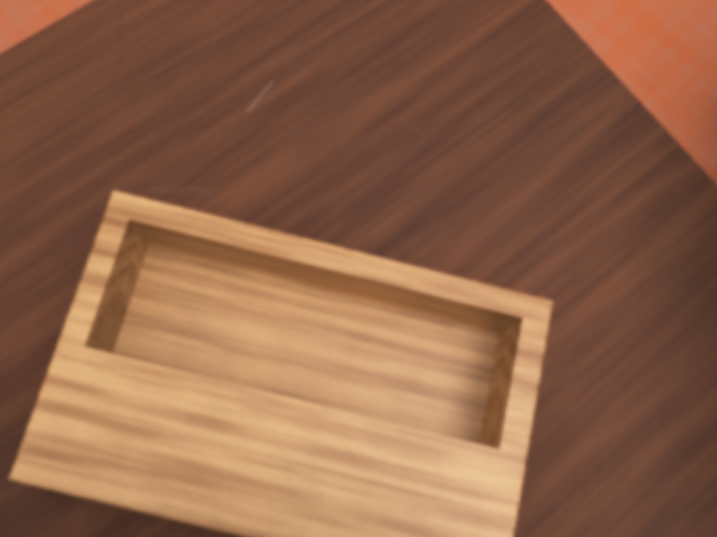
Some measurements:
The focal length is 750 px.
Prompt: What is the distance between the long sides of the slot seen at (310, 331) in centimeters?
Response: 2.9

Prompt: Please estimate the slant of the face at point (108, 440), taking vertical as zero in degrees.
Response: 90

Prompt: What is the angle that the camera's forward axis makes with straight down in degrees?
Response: 15

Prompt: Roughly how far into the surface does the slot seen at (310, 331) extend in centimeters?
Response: 2.2

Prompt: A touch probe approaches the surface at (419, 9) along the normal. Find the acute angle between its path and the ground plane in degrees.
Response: 90

